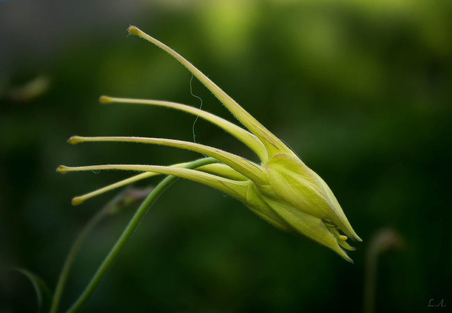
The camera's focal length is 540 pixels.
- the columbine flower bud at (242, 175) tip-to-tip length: 59 mm
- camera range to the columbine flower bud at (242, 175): 117 mm
